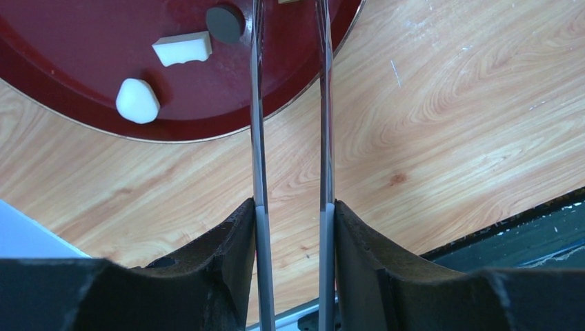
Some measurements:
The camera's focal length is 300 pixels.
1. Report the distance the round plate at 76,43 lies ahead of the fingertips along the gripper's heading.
Looks like 13.2 centimetres.
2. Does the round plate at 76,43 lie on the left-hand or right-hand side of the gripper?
Hmm, left.
